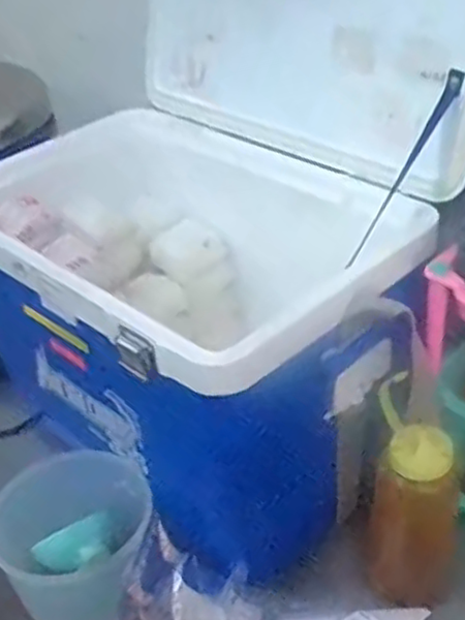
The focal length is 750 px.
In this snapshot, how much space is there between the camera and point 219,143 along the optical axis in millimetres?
886

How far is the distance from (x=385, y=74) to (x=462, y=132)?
0.101 metres

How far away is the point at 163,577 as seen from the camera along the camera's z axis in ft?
2.378

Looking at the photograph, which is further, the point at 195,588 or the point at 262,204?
the point at 262,204

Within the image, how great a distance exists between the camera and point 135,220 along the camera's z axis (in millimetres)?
957

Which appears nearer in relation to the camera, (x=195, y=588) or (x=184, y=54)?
(x=195, y=588)

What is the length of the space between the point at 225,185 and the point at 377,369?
1.056ft

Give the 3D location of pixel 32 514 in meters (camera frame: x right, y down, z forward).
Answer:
(-0.207, 0.213, 0.771)

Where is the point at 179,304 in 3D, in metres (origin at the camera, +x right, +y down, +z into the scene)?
(-0.064, -0.005, 0.933)

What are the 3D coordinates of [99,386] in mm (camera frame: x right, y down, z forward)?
(-130, 77, 741)

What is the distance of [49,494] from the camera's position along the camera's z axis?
77.2 cm

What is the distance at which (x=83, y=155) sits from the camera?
36.26 inches

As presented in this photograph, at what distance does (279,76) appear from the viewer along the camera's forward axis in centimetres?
80.5

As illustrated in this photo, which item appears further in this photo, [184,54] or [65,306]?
[184,54]

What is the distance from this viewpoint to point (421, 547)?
724mm

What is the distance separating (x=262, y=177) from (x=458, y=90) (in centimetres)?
26.9

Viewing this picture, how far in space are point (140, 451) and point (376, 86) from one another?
426 millimetres

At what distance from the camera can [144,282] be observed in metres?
0.897

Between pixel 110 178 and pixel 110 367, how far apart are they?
1.020 feet

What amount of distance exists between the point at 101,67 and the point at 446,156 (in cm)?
75.1

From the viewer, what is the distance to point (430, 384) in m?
0.700
